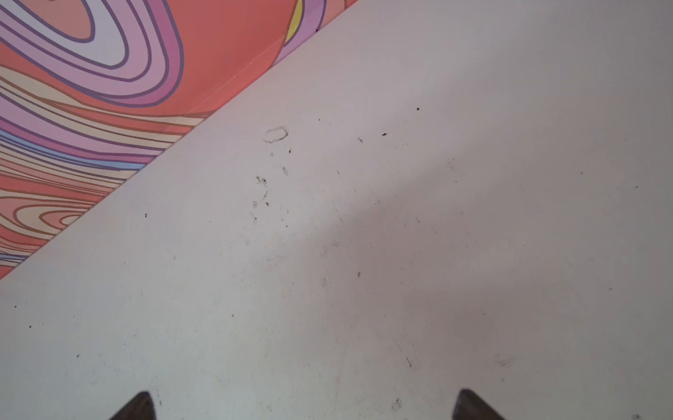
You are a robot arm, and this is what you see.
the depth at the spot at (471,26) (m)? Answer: About 0.285 meters from the camera.
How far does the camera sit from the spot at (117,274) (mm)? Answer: 334 millimeters or so.
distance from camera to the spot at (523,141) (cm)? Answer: Maybe 21.9 centimeters.
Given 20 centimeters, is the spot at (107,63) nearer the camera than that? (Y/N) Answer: N
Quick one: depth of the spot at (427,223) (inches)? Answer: The camera is 8.6 inches from the spot at (427,223).
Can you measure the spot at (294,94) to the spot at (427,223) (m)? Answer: Looks like 0.211 meters.
